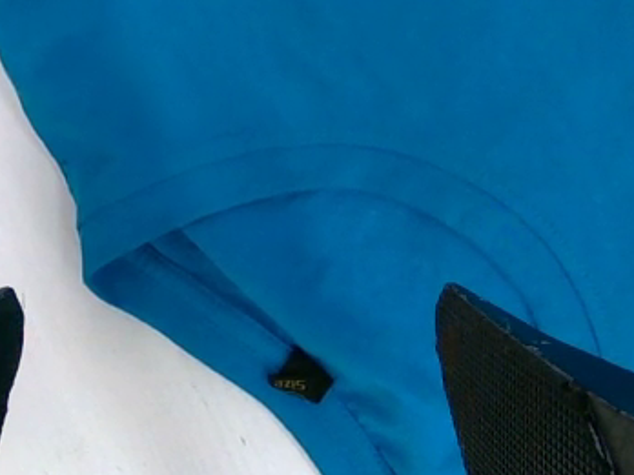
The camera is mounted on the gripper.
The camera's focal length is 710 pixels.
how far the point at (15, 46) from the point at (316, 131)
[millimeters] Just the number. 112
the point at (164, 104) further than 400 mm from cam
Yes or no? No.
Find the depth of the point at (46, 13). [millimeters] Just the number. 237
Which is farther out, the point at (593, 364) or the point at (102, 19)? point at (102, 19)
